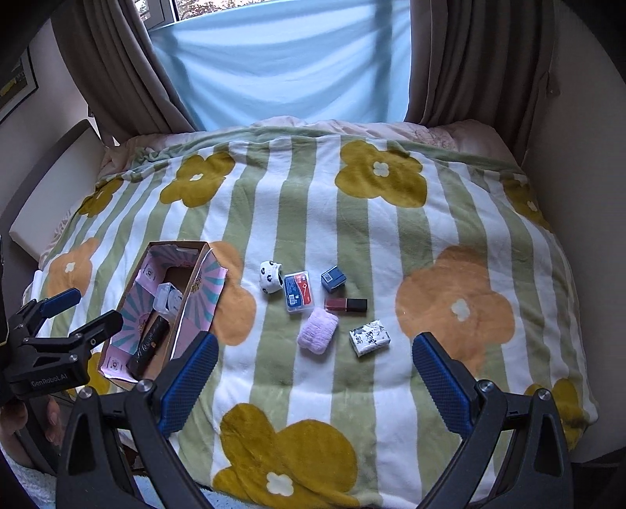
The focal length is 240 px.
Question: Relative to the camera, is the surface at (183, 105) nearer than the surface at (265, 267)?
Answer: nope

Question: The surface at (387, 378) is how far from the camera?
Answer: 361 mm.

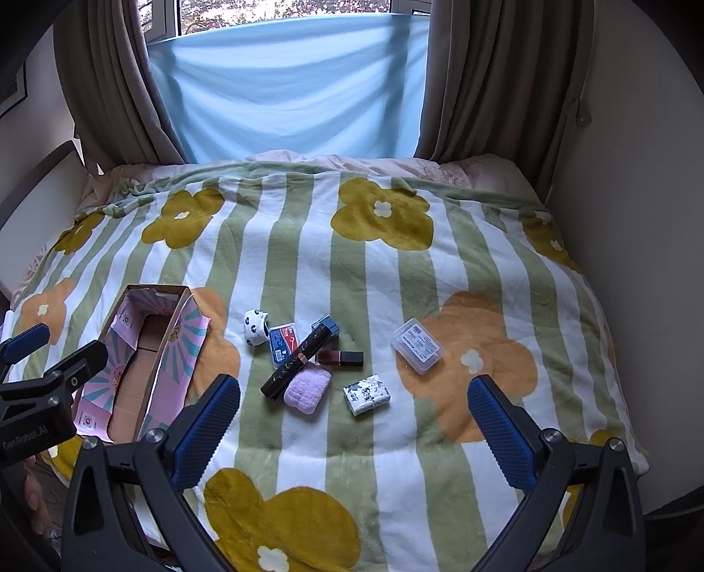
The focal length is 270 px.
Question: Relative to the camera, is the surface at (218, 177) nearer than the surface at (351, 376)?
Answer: nope

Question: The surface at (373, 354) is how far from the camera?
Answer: 453 mm.

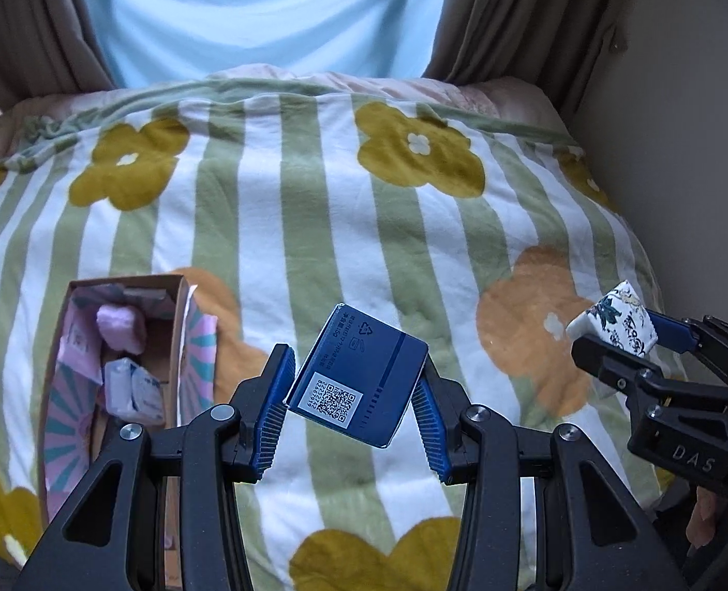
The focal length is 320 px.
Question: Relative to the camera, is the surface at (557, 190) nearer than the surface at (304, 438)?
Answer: nope

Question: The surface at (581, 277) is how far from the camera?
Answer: 482 mm.

